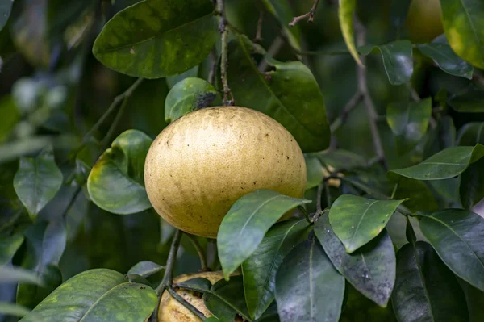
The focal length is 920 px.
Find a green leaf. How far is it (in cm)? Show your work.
Pixel: (280, 94)
Endpoints: (228, 48), (329, 138)
Size in the image = √((329 − 228)² + (138 − 48)²) = 135 px
Physical size ≈ 11.8 cm
Distance from the camera = focal length × physical size / size in the image = 920 × 11.8 / 135 = 80.4 cm
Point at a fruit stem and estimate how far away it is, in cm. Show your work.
Pixel: (198, 252)
Endpoints: (191, 235), (206, 269)
Size in the image = √((206 − 191)² + (269 − 235)²) = 37 px
Physical size ≈ 3.4 cm
Distance from the camera = focal length × physical size / size in the image = 920 × 3.4 / 37 = 84.5 cm
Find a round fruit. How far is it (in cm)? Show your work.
Pixel: (219, 165)
Endpoints: (146, 187), (296, 142)
Size in the image = √((296 − 146)² + (187 − 142)²) = 157 px
Physical size ≈ 11.7 cm
Distance from the camera = focal length × physical size / size in the image = 920 × 11.7 / 157 = 68.6 cm
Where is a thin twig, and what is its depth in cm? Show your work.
Pixel: (367, 94)
Endpoints: (356, 17), (385, 165)
Size in the image = √((385 − 356)² + (165 − 17)²) = 151 px
Physical size ≈ 18.6 cm
Distance from the camera = focal length × physical size / size in the image = 920 × 18.6 / 151 = 113.3 cm
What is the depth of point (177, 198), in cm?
69.0
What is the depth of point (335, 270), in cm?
63.8
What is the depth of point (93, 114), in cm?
116.4
